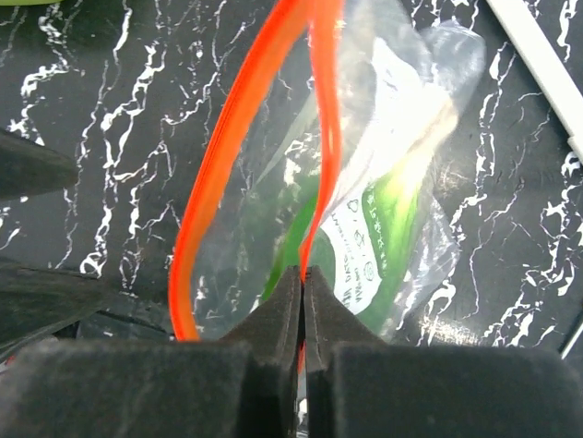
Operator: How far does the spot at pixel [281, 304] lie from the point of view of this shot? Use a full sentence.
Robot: The spot at pixel [281, 304] appears at a camera distance of 10.6 cm.
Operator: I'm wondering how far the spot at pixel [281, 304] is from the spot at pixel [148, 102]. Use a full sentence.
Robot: The 3D distance between the spot at pixel [148, 102] and the spot at pixel [281, 304] comes to 41.6 cm.
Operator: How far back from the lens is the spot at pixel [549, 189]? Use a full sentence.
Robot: Relative to the camera, the spot at pixel [549, 189] sits at a depth of 39.9 cm.
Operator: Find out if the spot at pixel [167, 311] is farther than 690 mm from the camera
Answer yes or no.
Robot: No.
